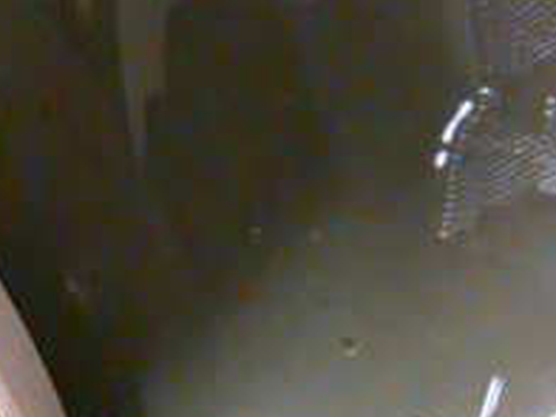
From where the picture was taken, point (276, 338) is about 9.1 cm away.
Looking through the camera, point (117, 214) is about 8.8 cm away.
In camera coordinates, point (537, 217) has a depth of 8.3 cm.
